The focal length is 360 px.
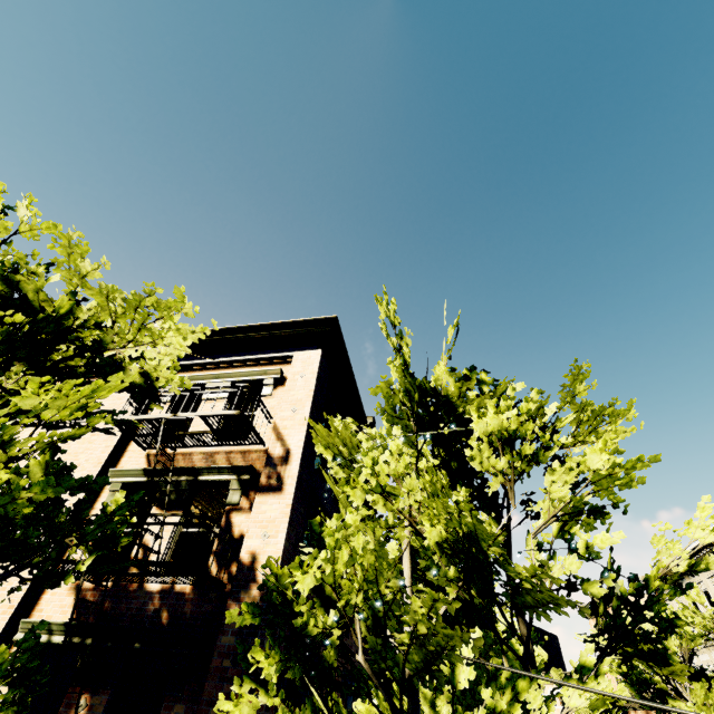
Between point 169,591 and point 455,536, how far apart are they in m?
5.66

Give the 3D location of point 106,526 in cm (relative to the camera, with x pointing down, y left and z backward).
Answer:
(204, 303, -431)

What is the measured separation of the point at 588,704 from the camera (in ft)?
12.3

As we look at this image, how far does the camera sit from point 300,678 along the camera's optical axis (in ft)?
14.0

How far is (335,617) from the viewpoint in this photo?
3.89 m

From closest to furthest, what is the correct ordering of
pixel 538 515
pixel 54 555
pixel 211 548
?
1. pixel 54 555
2. pixel 538 515
3. pixel 211 548

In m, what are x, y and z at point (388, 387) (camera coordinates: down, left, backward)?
(0.52, -0.54, -6.06)

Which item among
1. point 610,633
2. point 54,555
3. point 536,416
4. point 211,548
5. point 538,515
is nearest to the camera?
point 54,555

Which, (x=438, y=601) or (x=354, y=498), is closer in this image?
(x=438, y=601)

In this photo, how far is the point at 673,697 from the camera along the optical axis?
20.2 metres

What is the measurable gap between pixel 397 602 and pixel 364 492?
4.25ft

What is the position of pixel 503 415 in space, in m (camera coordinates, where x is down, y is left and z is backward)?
(0.81, -2.02, -4.91)

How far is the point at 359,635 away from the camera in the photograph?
14.0ft

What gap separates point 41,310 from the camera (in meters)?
4.93

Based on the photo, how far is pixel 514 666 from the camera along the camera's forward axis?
8.28 meters

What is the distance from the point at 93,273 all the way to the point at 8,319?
107 cm

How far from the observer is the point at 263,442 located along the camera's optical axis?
8.62 m

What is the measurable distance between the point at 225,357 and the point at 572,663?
1765 inches

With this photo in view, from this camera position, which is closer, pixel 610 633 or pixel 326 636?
pixel 326 636

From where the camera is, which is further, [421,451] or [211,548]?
[211,548]

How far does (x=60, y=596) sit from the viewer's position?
7.07m

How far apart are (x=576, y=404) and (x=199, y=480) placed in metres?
7.86

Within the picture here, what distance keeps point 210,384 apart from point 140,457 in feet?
8.30
